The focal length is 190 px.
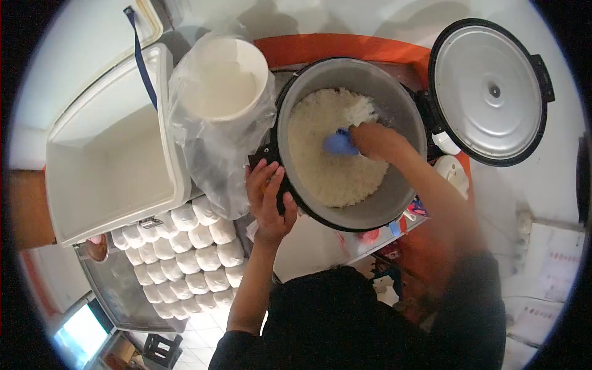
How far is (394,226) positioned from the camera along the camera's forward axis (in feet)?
2.064

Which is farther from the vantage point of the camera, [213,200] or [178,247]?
[178,247]

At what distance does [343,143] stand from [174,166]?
366 mm

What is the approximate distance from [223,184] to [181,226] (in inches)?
10.25

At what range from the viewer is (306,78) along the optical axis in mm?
324

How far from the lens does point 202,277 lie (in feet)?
1.653

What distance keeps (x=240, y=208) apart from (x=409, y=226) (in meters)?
0.777

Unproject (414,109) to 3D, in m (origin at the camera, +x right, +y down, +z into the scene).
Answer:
(0.273, -0.171, 0.376)

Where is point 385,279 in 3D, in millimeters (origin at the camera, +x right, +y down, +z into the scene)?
(559, 661, 1046)

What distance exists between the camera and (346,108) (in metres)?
0.495

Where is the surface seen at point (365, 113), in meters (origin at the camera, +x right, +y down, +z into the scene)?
(0.186, -0.194, 0.504)

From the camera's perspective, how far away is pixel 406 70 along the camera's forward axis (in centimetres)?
79.0

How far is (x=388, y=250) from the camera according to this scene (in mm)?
1445

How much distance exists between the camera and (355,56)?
743 mm

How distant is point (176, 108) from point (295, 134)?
32.4cm

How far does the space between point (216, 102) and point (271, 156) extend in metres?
0.131

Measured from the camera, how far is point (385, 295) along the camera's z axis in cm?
99.0

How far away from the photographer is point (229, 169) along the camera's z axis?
30.6cm

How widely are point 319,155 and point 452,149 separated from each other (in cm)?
58.0
